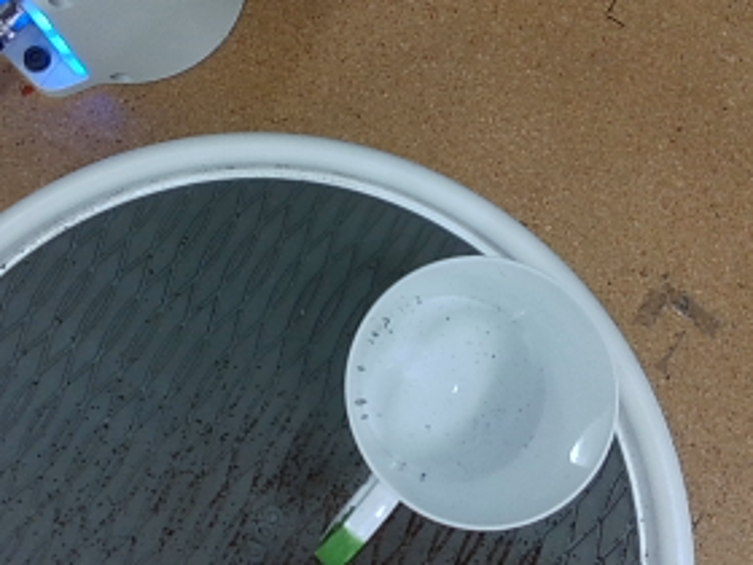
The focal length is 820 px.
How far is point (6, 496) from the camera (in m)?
0.29
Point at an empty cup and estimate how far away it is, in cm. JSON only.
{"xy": [480, 391], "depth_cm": 28.7}
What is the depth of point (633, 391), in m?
0.29
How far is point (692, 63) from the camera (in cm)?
51.7
